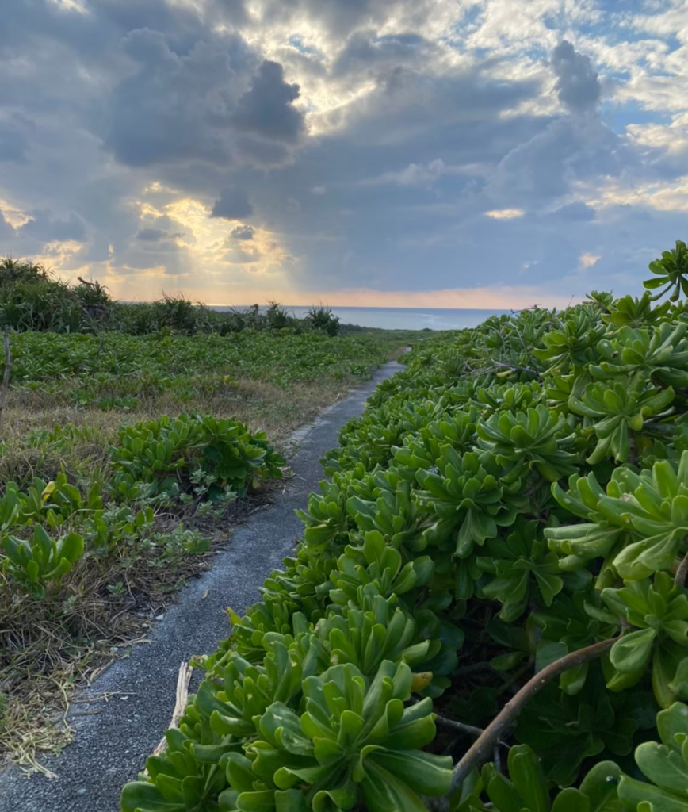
How much distance separates the camera from the shrub branch at 517,707? Tell me briefly.
Answer:
That's 115.0 cm.
I'm about to grab the shrub branch at 517,707. How wide is it? Tell me briefly.
Answer:
Best guess: 2.1 cm.
